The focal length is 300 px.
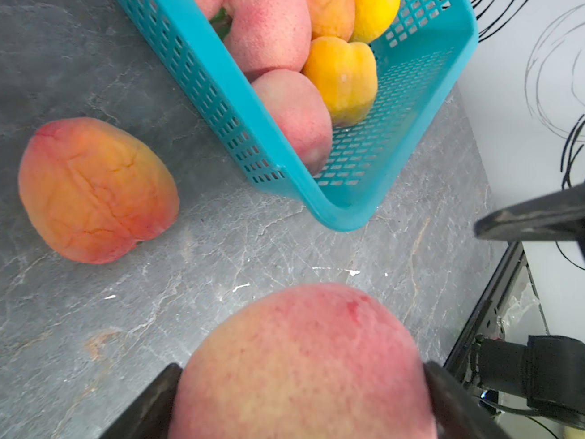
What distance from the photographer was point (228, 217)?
0.820 feet

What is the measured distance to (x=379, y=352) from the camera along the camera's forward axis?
0.075 m

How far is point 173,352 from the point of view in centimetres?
21.6

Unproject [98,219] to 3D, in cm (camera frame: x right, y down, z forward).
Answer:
(-9.2, 0.0, 14.5)

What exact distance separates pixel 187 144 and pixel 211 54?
0.107 m

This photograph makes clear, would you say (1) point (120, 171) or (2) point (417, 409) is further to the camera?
(1) point (120, 171)

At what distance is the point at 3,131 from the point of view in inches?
6.85

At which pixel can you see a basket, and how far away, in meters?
[342,216], 0.178 meters

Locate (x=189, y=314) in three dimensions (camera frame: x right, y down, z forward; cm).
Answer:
(-7.5, 6.4, 22.5)

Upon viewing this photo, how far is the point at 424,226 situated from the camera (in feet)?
1.376

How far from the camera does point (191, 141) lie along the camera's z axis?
23.8 centimetres

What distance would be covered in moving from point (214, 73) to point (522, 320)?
688 millimetres

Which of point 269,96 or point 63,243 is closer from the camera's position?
point 63,243

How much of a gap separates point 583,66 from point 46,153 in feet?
2.239

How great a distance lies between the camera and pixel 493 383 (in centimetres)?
41.5

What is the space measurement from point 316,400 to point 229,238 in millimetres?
193

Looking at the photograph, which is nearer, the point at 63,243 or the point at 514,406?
the point at 63,243

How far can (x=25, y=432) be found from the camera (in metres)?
0.170
